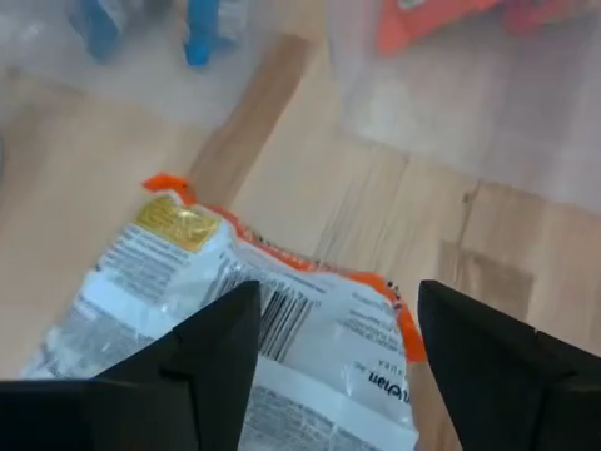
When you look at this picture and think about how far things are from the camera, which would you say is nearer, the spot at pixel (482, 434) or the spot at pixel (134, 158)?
That's the spot at pixel (482, 434).
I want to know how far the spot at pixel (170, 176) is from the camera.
Close to 194 mm.
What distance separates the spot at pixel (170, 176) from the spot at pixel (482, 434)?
Roughly 165 mm in a straight line.
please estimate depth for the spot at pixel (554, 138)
192 mm from the camera.
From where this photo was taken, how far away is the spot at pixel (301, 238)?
About 176 mm from the camera.
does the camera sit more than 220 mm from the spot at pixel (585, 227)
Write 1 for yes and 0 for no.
0
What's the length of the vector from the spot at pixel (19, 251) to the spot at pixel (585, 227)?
roughly 250 mm
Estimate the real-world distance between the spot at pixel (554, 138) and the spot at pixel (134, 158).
About 204 mm, straight-line.
